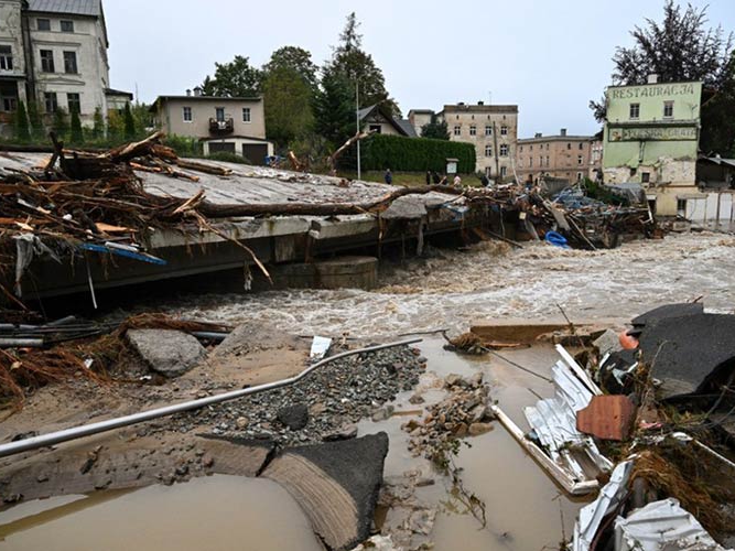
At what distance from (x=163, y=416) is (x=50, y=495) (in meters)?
1.07

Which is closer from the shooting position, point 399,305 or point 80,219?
point 80,219

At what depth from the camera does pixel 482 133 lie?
73.1 m

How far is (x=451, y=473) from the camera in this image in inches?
192

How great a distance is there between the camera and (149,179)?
14398 millimetres

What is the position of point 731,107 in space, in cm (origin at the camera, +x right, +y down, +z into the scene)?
(3078, -1423, 4791)

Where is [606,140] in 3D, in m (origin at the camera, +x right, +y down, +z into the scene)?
(18.78, -10.60, 44.86)

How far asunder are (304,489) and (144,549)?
3.74 ft

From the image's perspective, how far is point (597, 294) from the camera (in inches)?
534

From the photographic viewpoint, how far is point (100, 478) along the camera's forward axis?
474 cm

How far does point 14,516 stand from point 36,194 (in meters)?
7.04

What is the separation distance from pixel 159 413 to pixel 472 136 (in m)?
72.5

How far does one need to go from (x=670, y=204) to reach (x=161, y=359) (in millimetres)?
40020

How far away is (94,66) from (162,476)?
4851cm

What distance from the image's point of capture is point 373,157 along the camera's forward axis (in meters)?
40.2

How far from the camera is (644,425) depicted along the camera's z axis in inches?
188

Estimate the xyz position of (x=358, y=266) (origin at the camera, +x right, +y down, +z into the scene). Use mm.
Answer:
(-203, -222, 13756)

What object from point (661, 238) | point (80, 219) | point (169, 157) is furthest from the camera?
point (661, 238)

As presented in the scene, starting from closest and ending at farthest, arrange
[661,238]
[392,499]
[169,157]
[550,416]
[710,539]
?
[710,539] < [392,499] < [550,416] < [169,157] < [661,238]

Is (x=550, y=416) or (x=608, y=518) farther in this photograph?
(x=550, y=416)

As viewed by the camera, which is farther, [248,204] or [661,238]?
[661,238]

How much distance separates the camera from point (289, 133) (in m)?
45.8

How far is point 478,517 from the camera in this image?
14.0 feet
